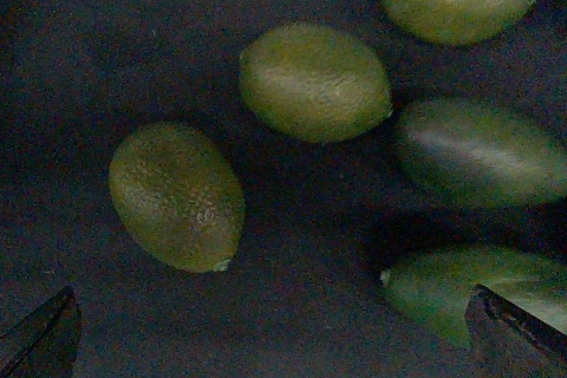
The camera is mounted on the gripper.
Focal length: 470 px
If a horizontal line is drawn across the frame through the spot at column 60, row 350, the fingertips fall above it.
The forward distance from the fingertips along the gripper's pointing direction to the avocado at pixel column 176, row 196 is 0.12 m.
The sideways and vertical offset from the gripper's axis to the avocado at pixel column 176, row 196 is 0.03 m to the left and 0.04 m down.
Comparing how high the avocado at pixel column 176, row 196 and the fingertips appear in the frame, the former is higher.
